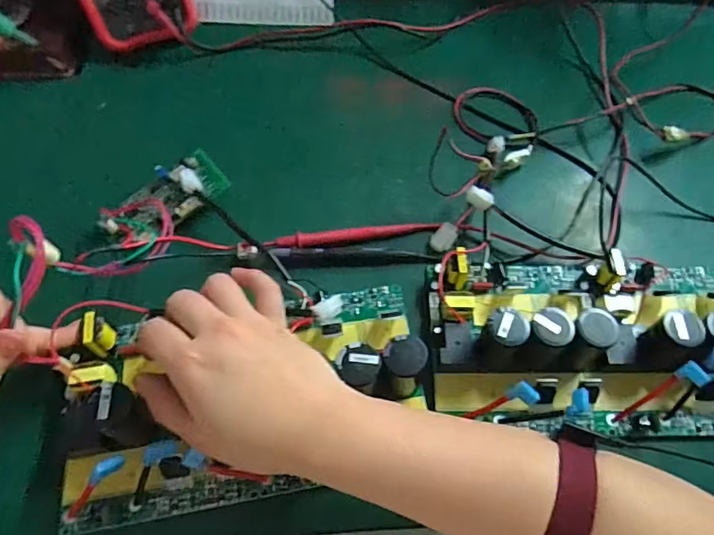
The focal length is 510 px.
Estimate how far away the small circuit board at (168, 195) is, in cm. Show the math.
Edges: (112, 240), (219, 168)
Actual span ≈ 10.7 cm
Apparent span = sqrt((219 - 112)^2 + (240 - 168)^2) = 129 px
Depth = focal length * actual span / apparent span = 510 * 10.7 / 129 = 42.3 cm
